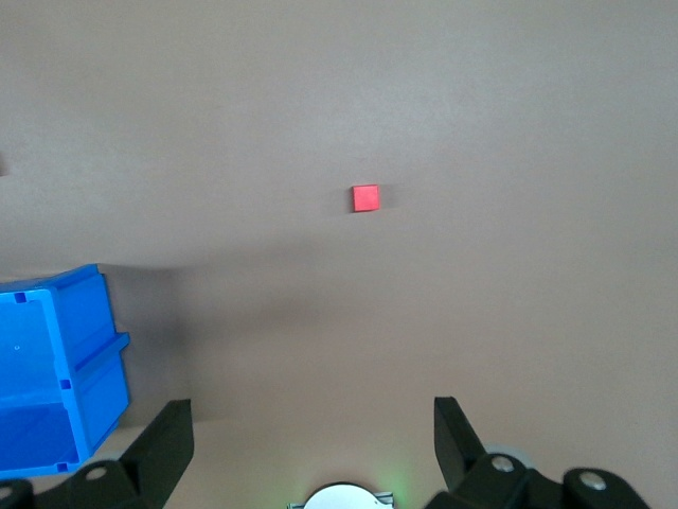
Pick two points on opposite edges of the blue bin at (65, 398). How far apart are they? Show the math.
Physical size ≈ 25.6 cm
Opposite edges: (64, 274), (64, 471)
Apparent size = 471 - 274 = 197 px
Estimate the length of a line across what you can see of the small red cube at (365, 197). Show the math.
Physical size ≈ 3.6 cm
Opposite edges: (365, 185), (367, 210)
Apparent size = sqrt((367 - 365)^2 + (210 - 185)^2) = 25 px
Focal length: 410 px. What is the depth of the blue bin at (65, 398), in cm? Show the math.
Distance from the camera = focal length * physical size / apparent size = 410 * 25.6 / 197 = 53.3 cm
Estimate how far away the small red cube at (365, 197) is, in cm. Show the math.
Distance from the camera = focal length * physical size / apparent size = 410 * 3.6 / 25 = 59.0 cm
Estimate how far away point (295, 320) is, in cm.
65.2
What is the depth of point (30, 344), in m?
0.641
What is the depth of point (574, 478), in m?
0.097
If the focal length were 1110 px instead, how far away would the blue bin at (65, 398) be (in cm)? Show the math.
Distance from the camera = focal length * physical size / apparent size = 1110 * 25.6 / 197 = 144.2 cm
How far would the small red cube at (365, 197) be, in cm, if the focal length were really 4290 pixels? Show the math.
Distance from the camera = focal length * physical size / apparent size = 4290 * 3.6 / 25 = 617.8 cm
